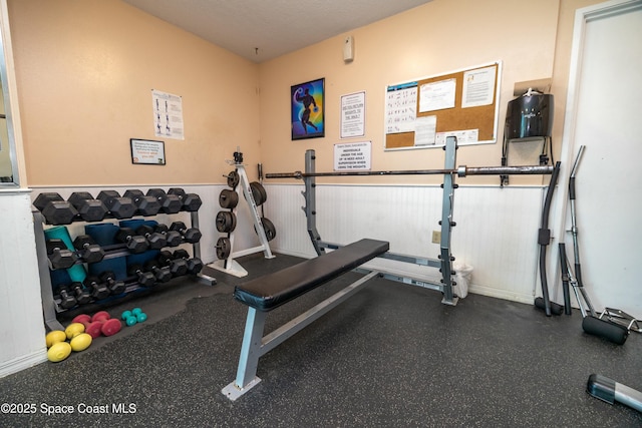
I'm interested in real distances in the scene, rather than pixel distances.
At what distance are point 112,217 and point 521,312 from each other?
3.20 m

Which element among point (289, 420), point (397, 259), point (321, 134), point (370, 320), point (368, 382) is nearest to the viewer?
point (289, 420)

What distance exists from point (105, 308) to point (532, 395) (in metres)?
2.85

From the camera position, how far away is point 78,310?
2074 mm

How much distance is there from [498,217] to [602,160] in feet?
2.53

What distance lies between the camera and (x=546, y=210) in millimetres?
2020

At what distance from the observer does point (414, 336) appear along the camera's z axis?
5.79 ft

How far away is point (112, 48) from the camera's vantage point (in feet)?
7.95

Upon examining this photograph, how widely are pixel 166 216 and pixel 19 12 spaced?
1823mm

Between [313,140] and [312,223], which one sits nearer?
[312,223]

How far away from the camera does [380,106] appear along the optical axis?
111 inches

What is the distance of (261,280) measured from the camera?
4.52 ft

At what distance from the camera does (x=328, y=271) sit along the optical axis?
1577 millimetres

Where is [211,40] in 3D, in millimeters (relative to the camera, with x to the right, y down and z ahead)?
(-1297, -2049, 3164)

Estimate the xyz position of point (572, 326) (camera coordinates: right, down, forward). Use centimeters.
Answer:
(176, 79, 188)

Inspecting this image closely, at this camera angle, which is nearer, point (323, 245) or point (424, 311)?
point (424, 311)

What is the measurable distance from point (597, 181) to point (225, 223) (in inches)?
129

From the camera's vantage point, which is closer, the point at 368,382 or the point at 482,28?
the point at 368,382

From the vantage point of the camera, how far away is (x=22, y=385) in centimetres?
132

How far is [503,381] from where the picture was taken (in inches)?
53.5

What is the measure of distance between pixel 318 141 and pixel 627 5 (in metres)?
2.65

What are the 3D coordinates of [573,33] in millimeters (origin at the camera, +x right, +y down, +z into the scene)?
(1828, -1308, 1942)

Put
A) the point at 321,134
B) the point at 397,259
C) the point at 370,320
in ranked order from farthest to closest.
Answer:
the point at 321,134
the point at 397,259
the point at 370,320
